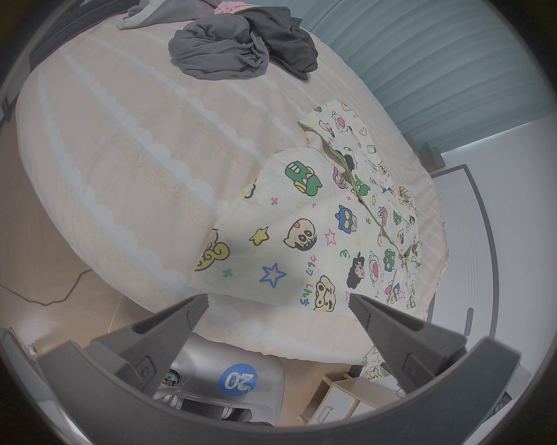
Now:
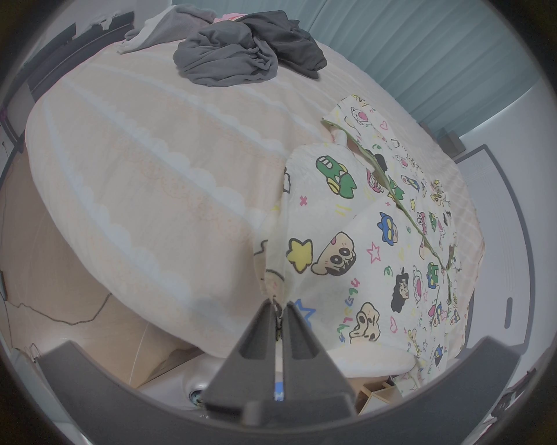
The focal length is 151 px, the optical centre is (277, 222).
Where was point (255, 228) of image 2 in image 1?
[220, 217]
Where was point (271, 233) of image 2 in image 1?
[234, 222]
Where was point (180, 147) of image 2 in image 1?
[162, 138]
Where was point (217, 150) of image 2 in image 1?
[195, 145]
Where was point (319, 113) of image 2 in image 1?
[298, 115]
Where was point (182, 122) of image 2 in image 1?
[167, 114]
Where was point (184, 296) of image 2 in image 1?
[156, 269]
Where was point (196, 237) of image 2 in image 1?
[169, 221]
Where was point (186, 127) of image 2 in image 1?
[171, 119]
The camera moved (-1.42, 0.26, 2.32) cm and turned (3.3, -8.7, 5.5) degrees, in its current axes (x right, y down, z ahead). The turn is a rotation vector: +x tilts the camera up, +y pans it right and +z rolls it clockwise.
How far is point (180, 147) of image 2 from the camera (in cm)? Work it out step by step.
In image 1: (162, 138)
Lens distortion: too large to triangulate
Depth ≈ 11.4 cm
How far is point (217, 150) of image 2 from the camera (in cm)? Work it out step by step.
In image 1: (195, 145)
Lens distortion: too large to triangulate
Depth ≈ 12.6 cm
